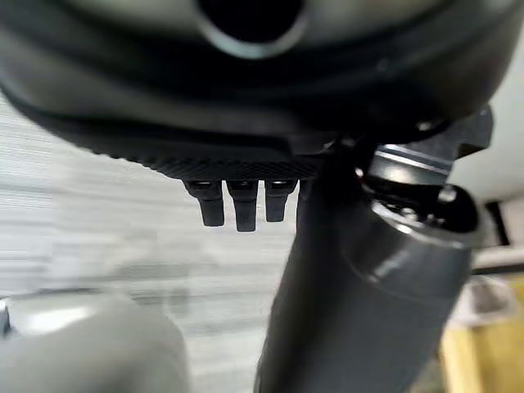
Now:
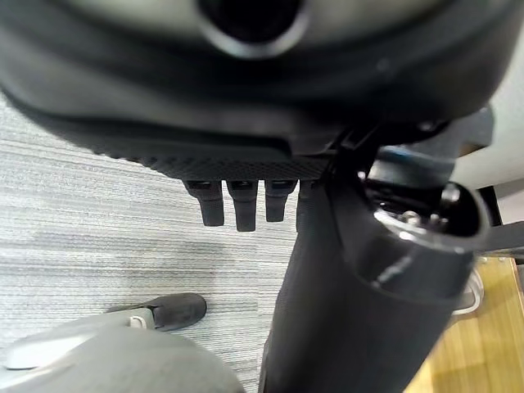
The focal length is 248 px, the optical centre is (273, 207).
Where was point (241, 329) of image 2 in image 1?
hidden
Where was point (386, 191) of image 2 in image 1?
on the gripper
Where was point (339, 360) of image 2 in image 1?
on the gripper
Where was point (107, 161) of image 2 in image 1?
[162, 192]
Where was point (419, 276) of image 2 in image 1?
moved
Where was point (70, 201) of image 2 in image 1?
[133, 231]
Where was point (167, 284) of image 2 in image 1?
[222, 299]
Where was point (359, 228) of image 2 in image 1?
moved
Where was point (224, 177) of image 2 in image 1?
on the gripper
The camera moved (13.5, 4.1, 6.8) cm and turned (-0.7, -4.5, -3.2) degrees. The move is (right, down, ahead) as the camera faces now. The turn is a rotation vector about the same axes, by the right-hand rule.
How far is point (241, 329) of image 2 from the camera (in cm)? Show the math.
In image 1: hidden, so can't triangulate
Depth: about 55.2 cm
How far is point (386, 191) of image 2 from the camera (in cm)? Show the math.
In image 1: it moves with the camera, so can't triangulate
Depth: about 6.0 cm
